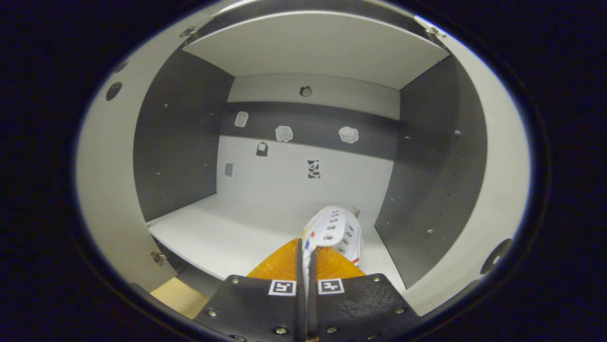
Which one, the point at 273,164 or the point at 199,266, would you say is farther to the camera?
the point at 273,164

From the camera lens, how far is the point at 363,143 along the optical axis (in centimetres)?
33.8

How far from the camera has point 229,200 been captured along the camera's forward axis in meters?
0.43

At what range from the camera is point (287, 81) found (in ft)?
1.08

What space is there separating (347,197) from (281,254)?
0.29 m

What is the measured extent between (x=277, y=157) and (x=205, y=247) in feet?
0.94

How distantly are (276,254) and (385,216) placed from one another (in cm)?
30.6

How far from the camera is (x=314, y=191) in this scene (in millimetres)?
383

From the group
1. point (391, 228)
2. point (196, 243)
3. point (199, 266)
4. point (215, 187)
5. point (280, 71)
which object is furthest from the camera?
point (215, 187)

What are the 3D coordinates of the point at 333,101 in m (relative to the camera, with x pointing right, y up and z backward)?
(0.070, 0.200, -0.327)

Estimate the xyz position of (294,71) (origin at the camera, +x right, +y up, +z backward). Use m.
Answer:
(-0.025, 0.309, -0.314)

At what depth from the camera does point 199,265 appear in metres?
0.15

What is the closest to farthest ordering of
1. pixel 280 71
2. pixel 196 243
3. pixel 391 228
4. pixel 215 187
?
pixel 196 243, pixel 391 228, pixel 280 71, pixel 215 187

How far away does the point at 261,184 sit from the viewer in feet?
1.32

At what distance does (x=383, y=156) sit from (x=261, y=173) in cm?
31.8

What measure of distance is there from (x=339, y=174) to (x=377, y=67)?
311 millimetres

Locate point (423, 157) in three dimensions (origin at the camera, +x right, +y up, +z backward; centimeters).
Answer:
(20.7, 3.4, -20.4)

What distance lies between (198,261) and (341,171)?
36.5 cm

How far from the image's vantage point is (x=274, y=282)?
0.215ft

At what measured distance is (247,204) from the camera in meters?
0.42

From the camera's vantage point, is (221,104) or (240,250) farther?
(221,104)

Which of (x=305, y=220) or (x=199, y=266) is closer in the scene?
(x=199, y=266)

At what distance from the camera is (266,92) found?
344mm
